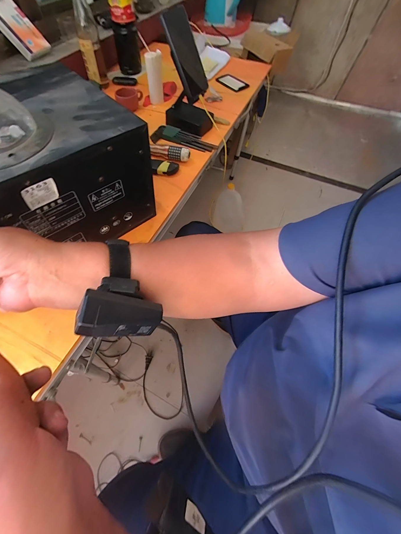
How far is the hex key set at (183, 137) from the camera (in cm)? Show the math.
Endpoints: (150, 136), (217, 147)
Actual size ≈ 17.8 cm
Size in pixels = √((217 − 150)² + (147 − 136)²) = 68 px
Focal length ≈ 220 px
Distance from the camera = focal length × actual size ÷ size in pixels = 220 × 17.8 ÷ 68 = 57.6 cm
